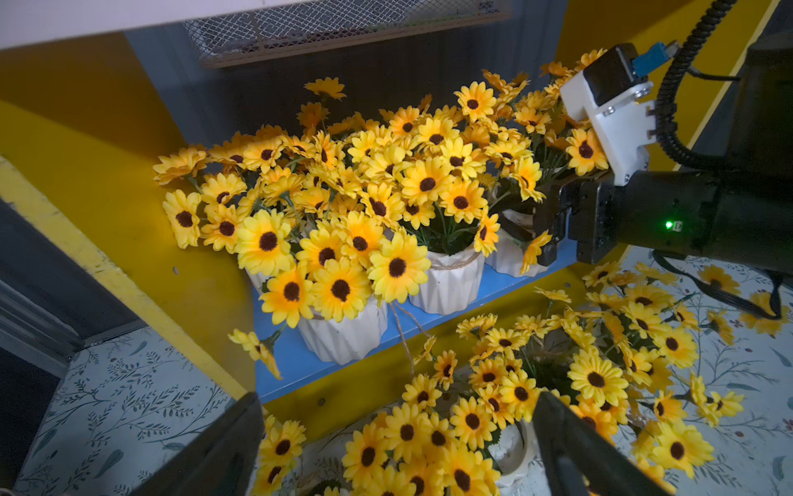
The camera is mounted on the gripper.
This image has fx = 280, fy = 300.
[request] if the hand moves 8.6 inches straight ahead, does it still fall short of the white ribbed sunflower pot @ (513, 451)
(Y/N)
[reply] N
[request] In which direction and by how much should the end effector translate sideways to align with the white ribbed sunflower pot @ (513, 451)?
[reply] 4.6 inches to the right
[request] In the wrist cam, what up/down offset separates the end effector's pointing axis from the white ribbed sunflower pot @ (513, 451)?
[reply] 8.2 inches down
